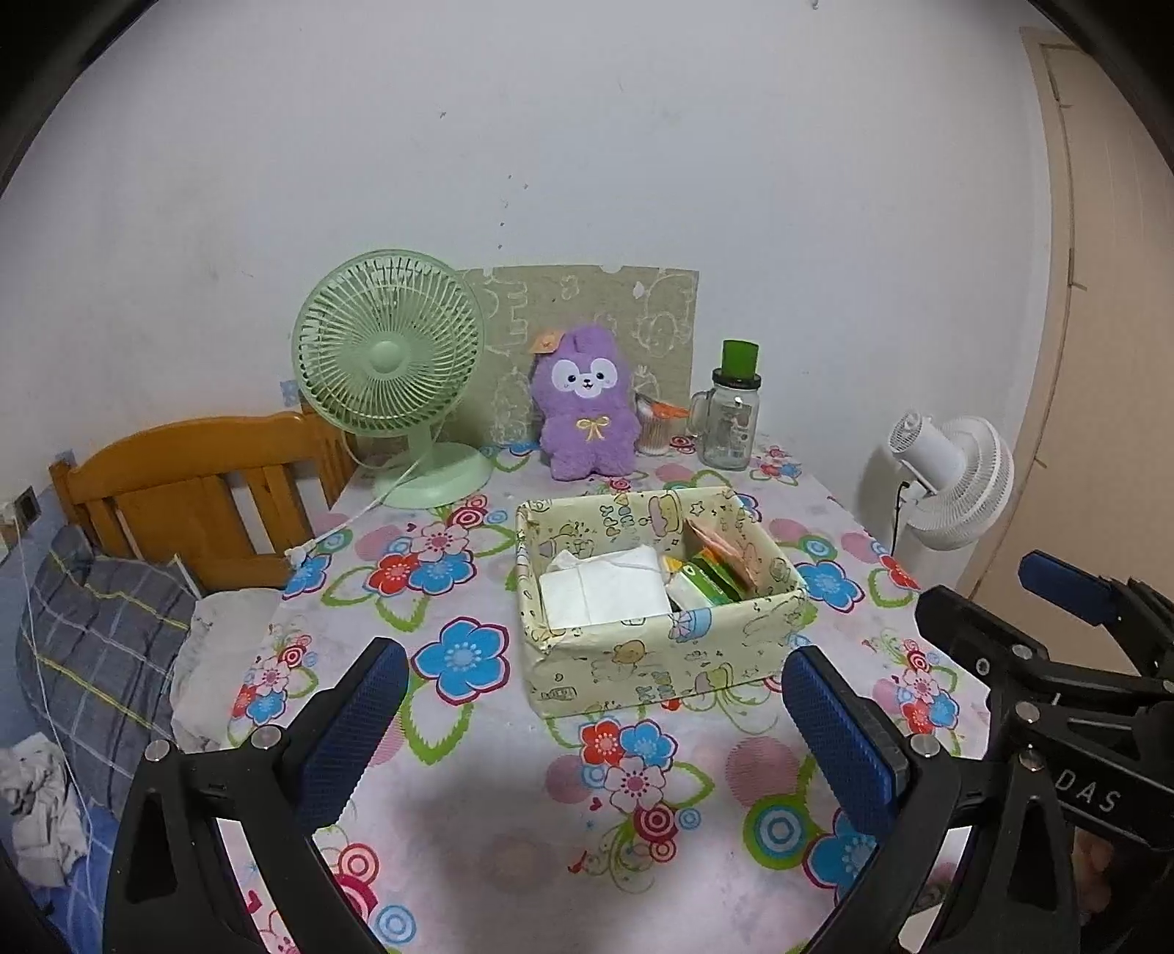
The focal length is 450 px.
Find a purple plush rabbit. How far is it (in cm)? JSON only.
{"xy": [580, 382], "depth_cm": 59.5}
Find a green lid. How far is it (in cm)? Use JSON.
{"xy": [739, 356], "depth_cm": 57.3}
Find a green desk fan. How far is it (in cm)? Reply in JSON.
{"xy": [389, 336], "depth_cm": 39.8}
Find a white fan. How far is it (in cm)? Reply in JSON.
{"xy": [963, 465], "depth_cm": 64.5}
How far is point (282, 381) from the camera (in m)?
0.594
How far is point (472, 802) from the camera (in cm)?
24.8
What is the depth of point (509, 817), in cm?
24.1
